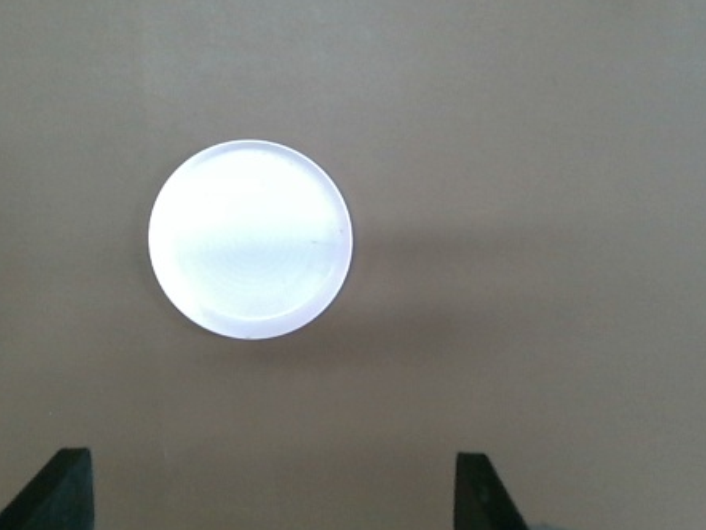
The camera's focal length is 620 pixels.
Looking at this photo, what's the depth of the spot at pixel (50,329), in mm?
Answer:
582
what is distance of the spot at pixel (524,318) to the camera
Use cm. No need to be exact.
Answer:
62
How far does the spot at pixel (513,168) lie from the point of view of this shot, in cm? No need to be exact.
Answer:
58
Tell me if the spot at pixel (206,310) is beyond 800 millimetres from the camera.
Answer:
no
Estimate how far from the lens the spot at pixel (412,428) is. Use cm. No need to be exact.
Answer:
63
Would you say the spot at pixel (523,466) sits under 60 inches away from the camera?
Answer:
yes
